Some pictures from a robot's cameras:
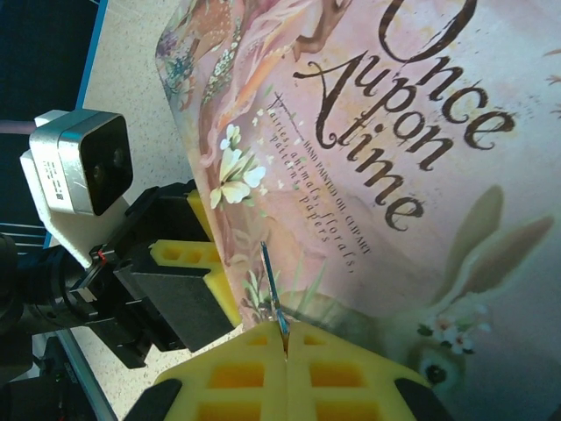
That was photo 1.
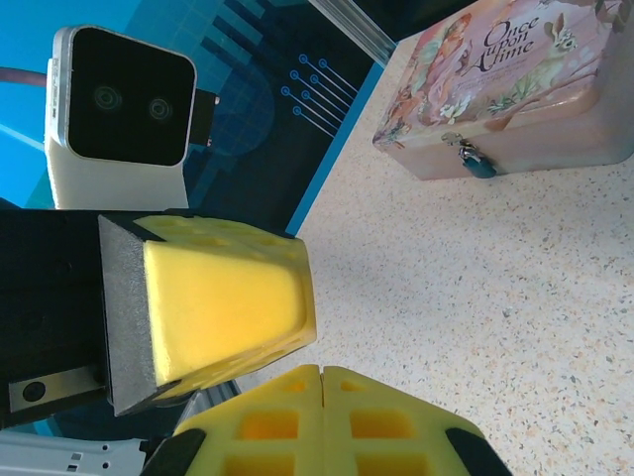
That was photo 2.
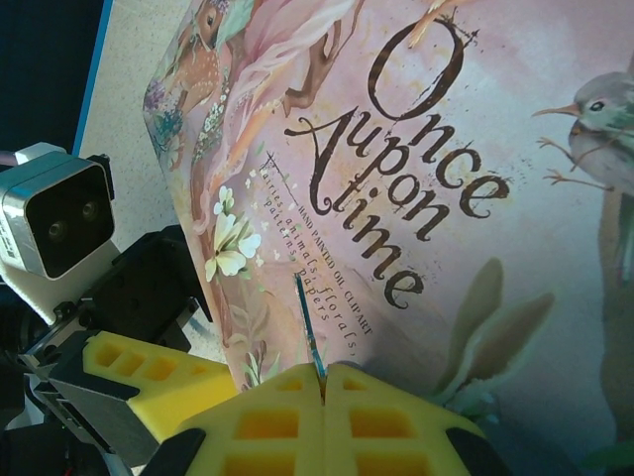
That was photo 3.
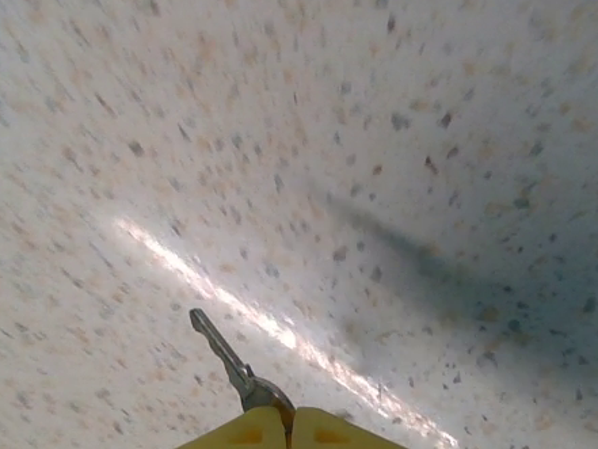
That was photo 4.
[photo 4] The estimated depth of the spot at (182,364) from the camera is 15.0 cm.
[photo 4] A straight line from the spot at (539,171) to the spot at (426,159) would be 2.4 cm long.
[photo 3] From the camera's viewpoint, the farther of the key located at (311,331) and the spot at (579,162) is the key located at (311,331).
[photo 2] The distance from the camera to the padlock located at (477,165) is 38.7 cm.
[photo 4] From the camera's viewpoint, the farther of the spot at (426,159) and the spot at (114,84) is the spot at (114,84).
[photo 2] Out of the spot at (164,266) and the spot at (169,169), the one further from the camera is the spot at (169,169).
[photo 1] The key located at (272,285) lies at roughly 12.1 cm from the camera.
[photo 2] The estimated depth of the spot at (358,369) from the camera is 44.2 cm.
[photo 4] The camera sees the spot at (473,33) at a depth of 11.4 cm.
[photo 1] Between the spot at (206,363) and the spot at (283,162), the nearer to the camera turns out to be the spot at (206,363).
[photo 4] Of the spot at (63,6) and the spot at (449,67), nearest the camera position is the spot at (449,67).
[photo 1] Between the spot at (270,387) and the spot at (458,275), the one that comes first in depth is the spot at (270,387).
